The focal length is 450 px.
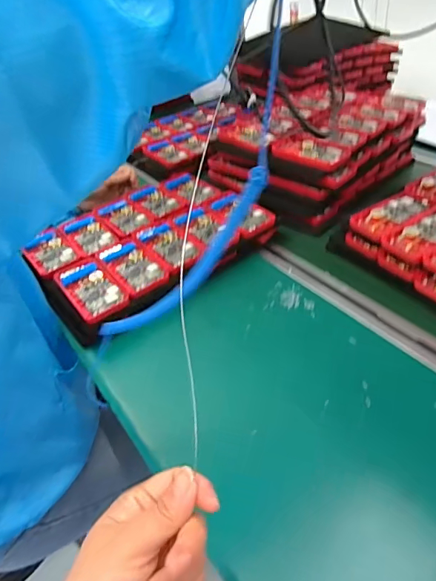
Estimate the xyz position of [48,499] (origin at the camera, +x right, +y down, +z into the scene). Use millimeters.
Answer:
(-219, 269, 593)

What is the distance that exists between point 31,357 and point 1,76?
33.9 cm

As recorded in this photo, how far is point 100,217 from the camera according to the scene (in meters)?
0.759

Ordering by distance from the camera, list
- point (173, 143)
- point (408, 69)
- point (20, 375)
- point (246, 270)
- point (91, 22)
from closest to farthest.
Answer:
1. point (91, 22)
2. point (20, 375)
3. point (246, 270)
4. point (173, 143)
5. point (408, 69)

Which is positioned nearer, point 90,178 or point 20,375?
point 90,178

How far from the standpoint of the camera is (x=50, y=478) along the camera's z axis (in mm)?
587

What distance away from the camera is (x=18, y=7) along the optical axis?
234 mm

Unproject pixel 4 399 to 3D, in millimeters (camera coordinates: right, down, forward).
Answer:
(-234, 120, 504)

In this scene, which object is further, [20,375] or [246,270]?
[246,270]

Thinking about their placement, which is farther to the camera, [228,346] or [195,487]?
[228,346]

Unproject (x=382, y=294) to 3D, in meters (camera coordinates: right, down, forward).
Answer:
(0.230, 0.005, 0.615)

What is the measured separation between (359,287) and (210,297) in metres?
0.214

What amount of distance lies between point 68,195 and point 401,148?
763mm

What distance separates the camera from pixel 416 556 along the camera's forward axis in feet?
1.552

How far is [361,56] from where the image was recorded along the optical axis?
3.656ft

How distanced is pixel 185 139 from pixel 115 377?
2.103 feet

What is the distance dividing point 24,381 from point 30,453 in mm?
101

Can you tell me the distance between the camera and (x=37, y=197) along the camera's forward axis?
0.337m

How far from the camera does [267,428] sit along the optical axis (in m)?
0.563

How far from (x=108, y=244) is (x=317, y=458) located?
431 mm

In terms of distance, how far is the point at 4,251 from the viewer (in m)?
0.375

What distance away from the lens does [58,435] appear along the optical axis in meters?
0.574

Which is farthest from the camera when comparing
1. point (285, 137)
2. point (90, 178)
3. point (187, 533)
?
point (285, 137)
